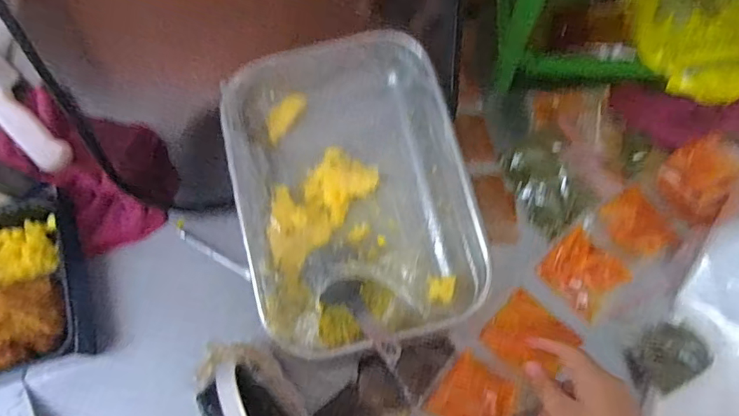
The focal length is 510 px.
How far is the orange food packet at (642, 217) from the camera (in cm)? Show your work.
Edge pixels: (615, 196), (655, 253)
Actual size: about 7.2 cm
Size in the image = sqrt((655 - 615)^2 + (253 - 196)^2) = 70 px
Distance = focal length * actual size / size in the image = 510 * 7.2 / 70 = 52.5 cm
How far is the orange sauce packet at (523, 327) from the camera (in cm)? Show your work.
Edge pixels: (493, 316), (558, 371)
Actual size: about 8.2 cm
Size in the image = sqrt((558 - 493)^2 + (371 - 316)^2) = 85 px
Distance = focal length * actual size / size in the image = 510 * 8.2 / 85 = 49.2 cm
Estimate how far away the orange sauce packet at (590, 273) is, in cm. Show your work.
Edge pixels: (543, 257), (599, 309)
Actual size: about 7.6 cm
Size in the image = sqrt((599 - 543)^2 + (309 - 257)^2) = 76 px
Distance = focal length * actual size / size in the image = 510 * 7.6 / 76 = 51.0 cm
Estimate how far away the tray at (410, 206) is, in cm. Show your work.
Edge pixels: (327, 41), (400, 339)
Actual size: about 30.0 cm
Size in the image = sqrt((400 - 327)^2 + (339 - 41)^2) = 307 px
Distance = focal length * actual size / size in the image = 510 * 30.0 / 307 = 49.8 cm
